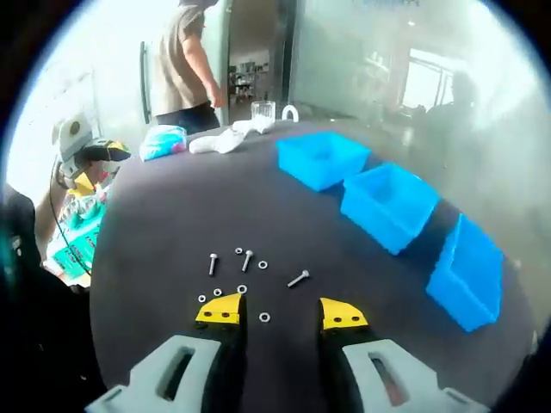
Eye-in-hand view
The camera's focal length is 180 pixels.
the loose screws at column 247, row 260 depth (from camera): 18.9 cm.
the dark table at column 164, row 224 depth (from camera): 22.2 cm.
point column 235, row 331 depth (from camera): 6.3 cm.
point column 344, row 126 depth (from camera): 54.6 cm.
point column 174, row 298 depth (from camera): 14.7 cm.
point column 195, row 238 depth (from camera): 20.9 cm.
